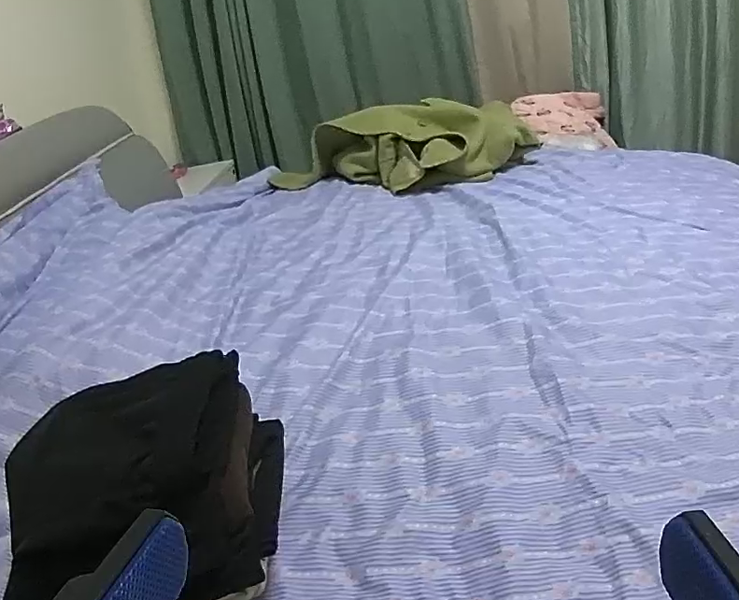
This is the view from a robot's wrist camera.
Would you say the spot at (269, 550) is behind the spot at (40, 118), depth-wise, from the camera's view? nope
Length of the straight line joining the spot at (503, 434) and the spot at (568, 35)? Report lengths in metres. Roughly is fine. 2.1 metres
How far does the spot at (473, 135) lie from the point of view of this shot? Report lengths in metres. Roughly is fine. 1.6 metres
